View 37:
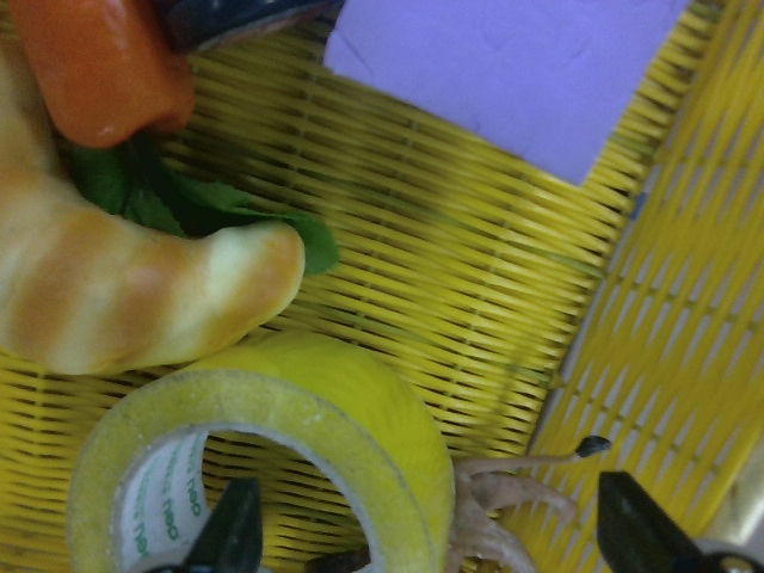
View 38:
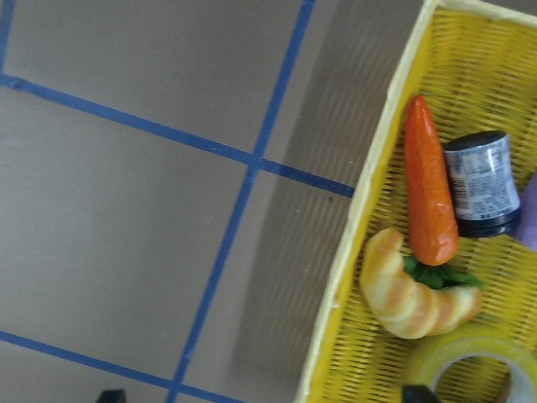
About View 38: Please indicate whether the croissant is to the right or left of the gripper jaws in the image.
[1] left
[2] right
[2]
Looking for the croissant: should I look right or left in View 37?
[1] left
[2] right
[1]
